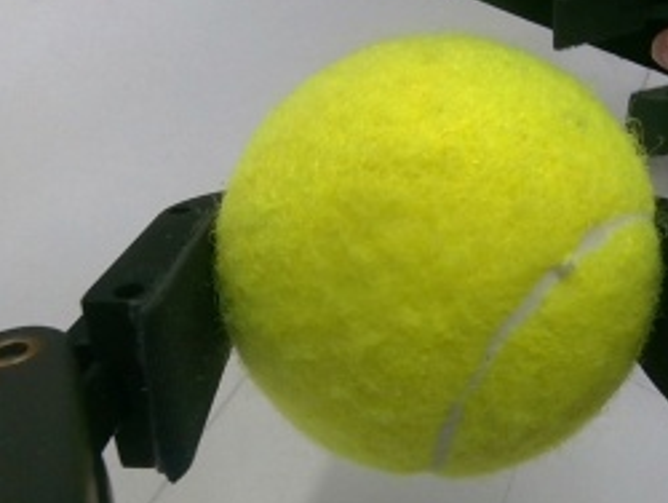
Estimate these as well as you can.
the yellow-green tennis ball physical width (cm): 5.3
